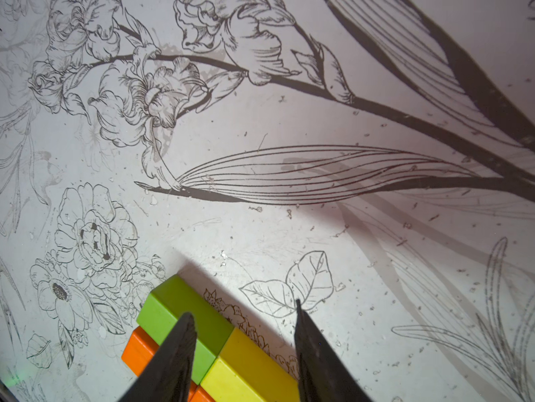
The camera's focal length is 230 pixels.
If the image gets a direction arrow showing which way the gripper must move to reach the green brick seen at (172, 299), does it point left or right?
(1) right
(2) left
(2) left

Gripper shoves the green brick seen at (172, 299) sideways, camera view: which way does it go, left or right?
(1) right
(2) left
(2) left

